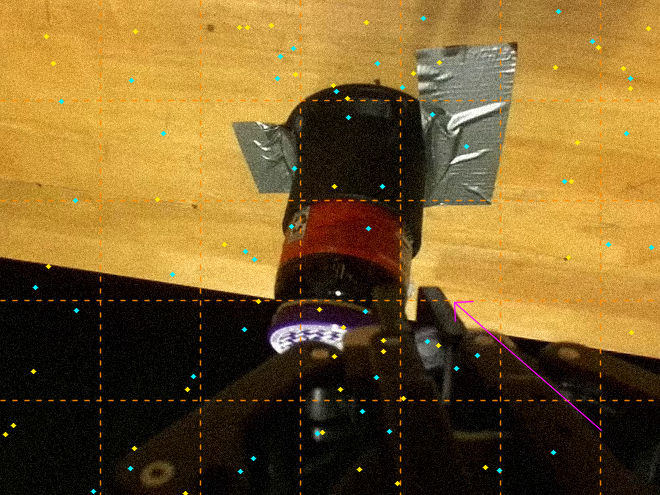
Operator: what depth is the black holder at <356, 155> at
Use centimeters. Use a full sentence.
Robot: By my estimate, the black holder at <356, 155> is 27.2 centimetres from the camera.
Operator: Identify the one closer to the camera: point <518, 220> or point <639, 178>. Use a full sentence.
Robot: The nearer to the camera, of point <518, 220> and point <639, 178>, is point <639, 178>.
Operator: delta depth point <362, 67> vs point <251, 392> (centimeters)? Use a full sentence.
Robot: From the camera, point <362, 67> is more distant than point <251, 392> by 17.0 centimetres.
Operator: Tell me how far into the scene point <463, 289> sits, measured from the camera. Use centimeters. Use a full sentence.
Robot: The depth at point <463, 289> is 46.2 centimetres.
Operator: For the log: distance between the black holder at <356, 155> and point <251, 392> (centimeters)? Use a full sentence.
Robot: From the black holder at <356, 155> to point <251, 392> it is 18.8 centimetres.
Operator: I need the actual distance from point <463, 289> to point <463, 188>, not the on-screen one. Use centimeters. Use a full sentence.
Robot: The real-world distance between point <463, 289> and point <463, 188> is approximately 14.5 centimetres.
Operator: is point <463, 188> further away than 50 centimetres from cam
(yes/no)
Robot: No
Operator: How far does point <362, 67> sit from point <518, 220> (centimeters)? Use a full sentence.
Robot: As the crow flies, point <518, 220> to point <362, 67> is 16.8 centimetres.
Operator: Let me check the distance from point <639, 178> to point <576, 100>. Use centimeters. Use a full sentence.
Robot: A string stretched from point <639, 178> to point <576, 100> would measure 8.0 centimetres.
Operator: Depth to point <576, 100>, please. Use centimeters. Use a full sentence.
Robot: Point <576, 100> is at a depth of 27.4 centimetres.
